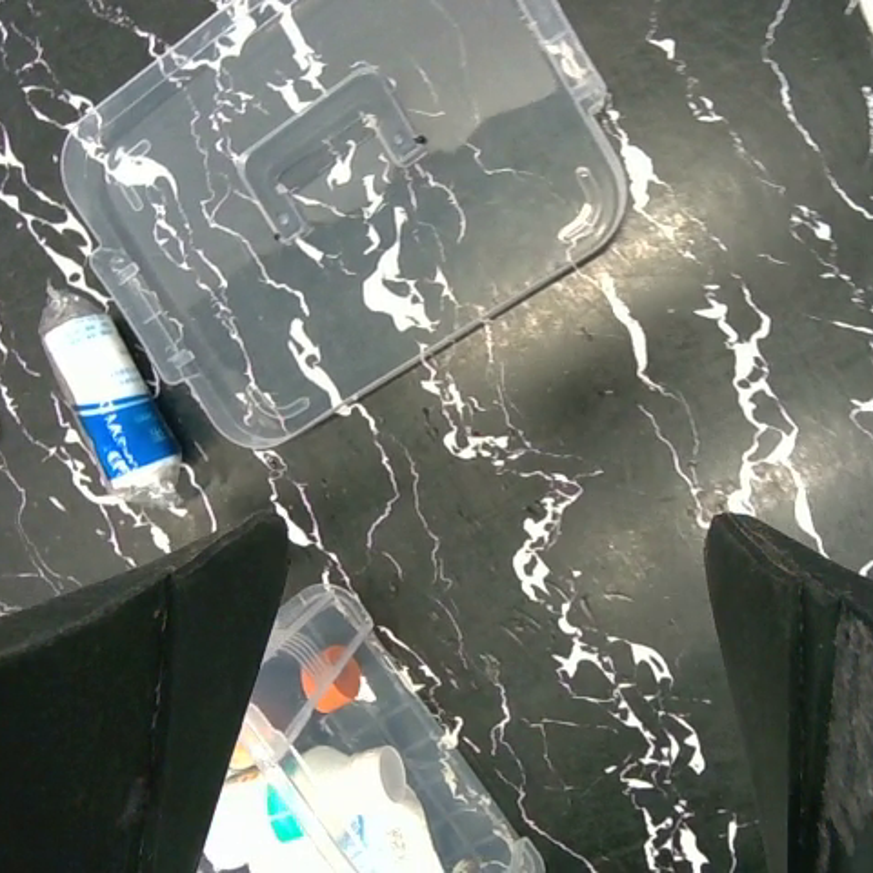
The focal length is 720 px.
Based on the photo, the length of the small blue-labelled bottle at 130,441 is estimated at 0.111 m.
